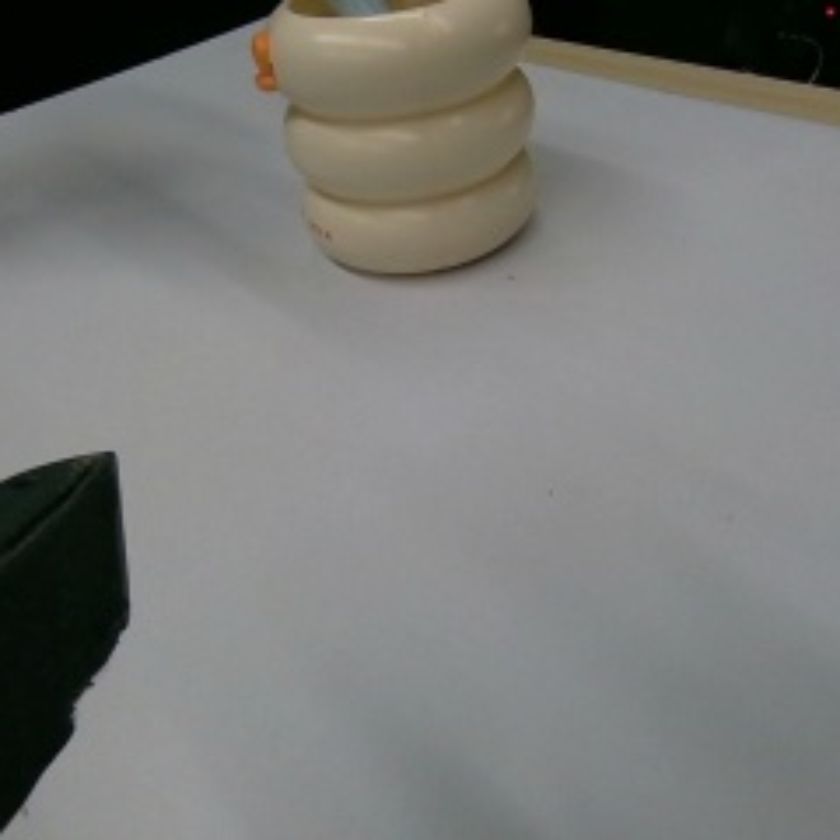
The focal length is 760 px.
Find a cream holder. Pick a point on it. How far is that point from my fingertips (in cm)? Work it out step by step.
Where the fingertips would meet: pixel (479, 464), depth ≈ 11.2 cm
Cream holder: pixel (400, 82), depth ≈ 26.2 cm
Forward = object depth − fingertip depth = 26.2 − 11.2 = 15.0 cm
Right of the fingertips ≈ -1.5 cm
Down from the fingertips ≈ -12.3 cm
Total distance = √(forward² + right² + down²) = √(15.0² + (-1.5)² + (-12.3)²) = 19.5 cm
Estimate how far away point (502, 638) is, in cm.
18.9
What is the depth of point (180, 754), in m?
0.179
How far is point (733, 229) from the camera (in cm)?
31.3
